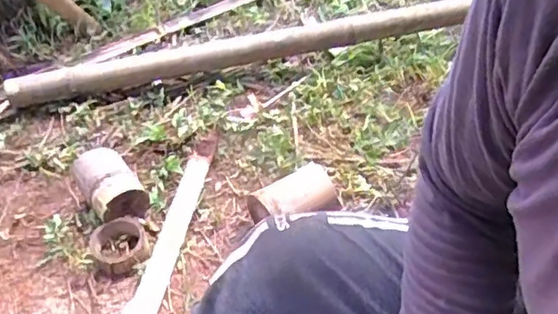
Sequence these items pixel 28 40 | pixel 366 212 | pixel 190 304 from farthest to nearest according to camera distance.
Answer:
pixel 28 40
pixel 366 212
pixel 190 304

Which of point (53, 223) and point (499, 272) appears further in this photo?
point (53, 223)

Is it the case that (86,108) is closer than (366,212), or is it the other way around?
(366,212)

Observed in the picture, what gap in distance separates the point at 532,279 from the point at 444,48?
95.4cm

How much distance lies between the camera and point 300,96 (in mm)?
1143

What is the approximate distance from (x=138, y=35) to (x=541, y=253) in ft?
3.906

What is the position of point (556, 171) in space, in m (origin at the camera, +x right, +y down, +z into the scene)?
(0.132, 0.007, 0.273)

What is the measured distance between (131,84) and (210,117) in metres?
0.199

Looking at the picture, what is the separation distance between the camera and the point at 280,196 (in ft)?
2.836

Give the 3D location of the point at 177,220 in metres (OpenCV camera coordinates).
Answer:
(-0.167, 0.105, 0.941)

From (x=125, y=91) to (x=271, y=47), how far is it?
319mm

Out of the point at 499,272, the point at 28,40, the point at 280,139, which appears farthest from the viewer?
the point at 28,40

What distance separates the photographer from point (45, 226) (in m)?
0.942

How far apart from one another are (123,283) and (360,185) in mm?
411

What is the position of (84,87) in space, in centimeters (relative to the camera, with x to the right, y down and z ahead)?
(-39.5, -14.1, 116.4)

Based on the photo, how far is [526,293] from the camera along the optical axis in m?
0.333

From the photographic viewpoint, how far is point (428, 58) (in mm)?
1202

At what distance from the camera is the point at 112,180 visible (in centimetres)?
92.7

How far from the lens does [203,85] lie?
117.8 centimetres

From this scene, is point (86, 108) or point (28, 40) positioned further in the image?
point (28, 40)

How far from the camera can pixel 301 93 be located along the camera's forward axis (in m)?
1.150

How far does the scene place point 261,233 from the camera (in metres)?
0.579

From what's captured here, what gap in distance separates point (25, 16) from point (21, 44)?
2.49 inches
